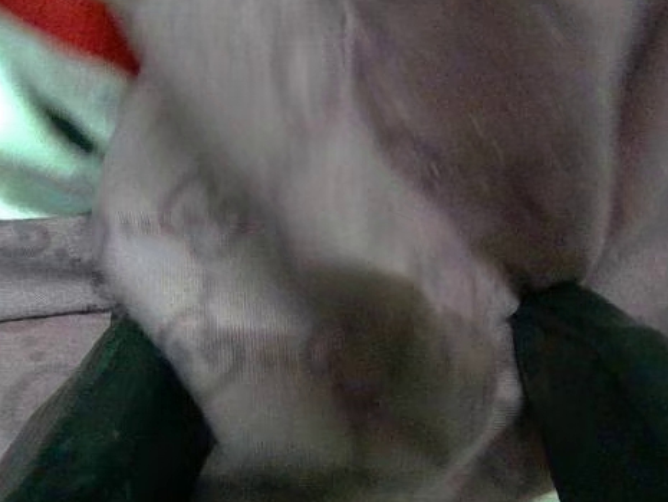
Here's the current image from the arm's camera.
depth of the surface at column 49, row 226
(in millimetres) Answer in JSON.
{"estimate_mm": 88}
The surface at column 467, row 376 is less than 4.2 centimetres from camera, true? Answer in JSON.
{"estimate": false}
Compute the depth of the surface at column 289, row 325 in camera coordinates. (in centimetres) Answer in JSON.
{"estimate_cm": 7.0}
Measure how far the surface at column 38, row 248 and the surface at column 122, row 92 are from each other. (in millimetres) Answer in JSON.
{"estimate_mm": 30}
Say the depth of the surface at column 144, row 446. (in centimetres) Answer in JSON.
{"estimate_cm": 6.1}
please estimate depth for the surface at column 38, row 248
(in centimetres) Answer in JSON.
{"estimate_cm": 8.9}
